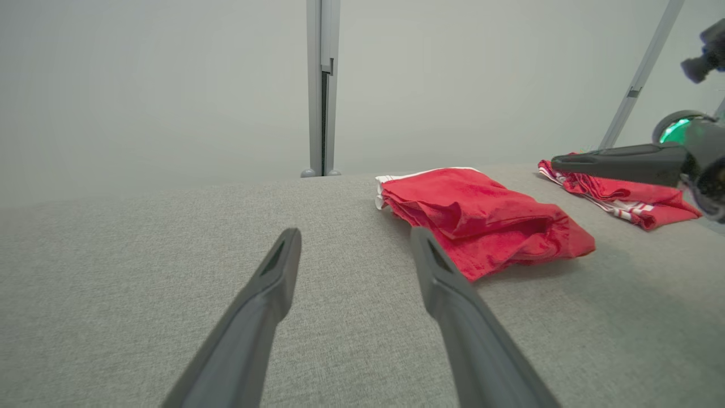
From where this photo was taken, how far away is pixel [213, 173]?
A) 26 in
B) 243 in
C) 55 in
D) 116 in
A
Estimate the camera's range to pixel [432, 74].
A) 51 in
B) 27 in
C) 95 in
B
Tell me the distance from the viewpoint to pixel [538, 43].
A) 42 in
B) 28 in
B
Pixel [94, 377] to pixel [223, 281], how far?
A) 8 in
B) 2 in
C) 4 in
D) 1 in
C
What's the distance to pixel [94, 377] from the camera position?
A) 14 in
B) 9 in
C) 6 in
C
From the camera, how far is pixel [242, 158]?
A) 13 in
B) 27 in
B
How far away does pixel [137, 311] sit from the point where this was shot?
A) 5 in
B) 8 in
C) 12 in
B
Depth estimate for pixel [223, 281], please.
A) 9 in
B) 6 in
A
